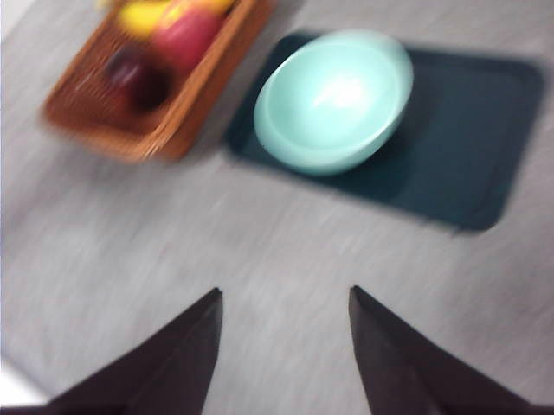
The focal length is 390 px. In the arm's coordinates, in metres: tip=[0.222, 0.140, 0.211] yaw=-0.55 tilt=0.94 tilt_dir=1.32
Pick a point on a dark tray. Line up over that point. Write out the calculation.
Dark tray: pixel (445, 169)
Spot straight below the gripper: (382, 370)
Error right in the image ~ 0.069 m
Error up in the image ~ 0.150 m
Image right, in the arm's axes = (cos(yaw), sin(yaw)) = (cos(-0.55), sin(-0.55)) = (0.853, -0.523)
Image up, in the arm's axes = (-sin(yaw), cos(yaw)) = (0.523, 0.853)
Move = error right * image right + error up * image up = 0.069 * (0.853, -0.523) + 0.150 * (0.523, 0.853) = (0.137, 0.092) m
Target = tip + move = (0.222, 0.140) + (0.137, 0.092) = (0.359, 0.232) m
Distance to move = sqrt(0.137**2 + 0.092**2) = 0.165 m
Lined up before moving (within 0.02 m)? 0.165 >= 0.02, so no
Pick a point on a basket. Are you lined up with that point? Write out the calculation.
Basket: pixel (78, 107)
Spot straight below the gripper: (382, 370)
Error right in the image ~ -0.308 m
Error up in the image ~ 0.288 m
Image right, in the arm's axes = (cos(yaw), sin(yaw)) = (cos(-0.55), sin(-0.55)) = (0.853, -0.523)
Image up, in the arm's axes = (-sin(yaw), cos(yaw)) = (0.523, 0.853)
Move = error right * image right + error up * image up = -0.308 * (0.853, -0.523) + 0.288 * (0.523, 0.853) = (-0.112, 0.407) m
Target = tip + move = (0.222, 0.140) + (-0.112, 0.407) = (0.110, 0.547) m
Distance to move = sqrt((-0.112)**2 + 0.407**2) = 0.422 m
Lined up (within 0.02 m)? 0.422 >= 0.02, so no
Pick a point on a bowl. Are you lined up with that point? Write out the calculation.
Bowl: pixel (331, 104)
Spot straight below the gripper: (382, 370)
Error right in the image ~ -0.017 m
Error up in the image ~ 0.234 m
Image right, in the arm's axes = (cos(yaw), sin(yaw)) = (cos(-0.55), sin(-0.55)) = (0.853, -0.523)
Image up, in the arm's axes = (-sin(yaw), cos(yaw)) = (0.523, 0.853)
Move = error right * image right + error up * image up = -0.017 * (0.853, -0.523) + 0.234 * (0.523, 0.853) = (0.108, 0.208) m
Target = tip + move = (0.222, 0.140) + (0.108, 0.208) = (0.330, 0.348) m
Distance to move = sqrt(0.108**2 + 0.208**2) = 0.234 m
Lined up (within 0.02 m)? 0.234 >= 0.02, so no
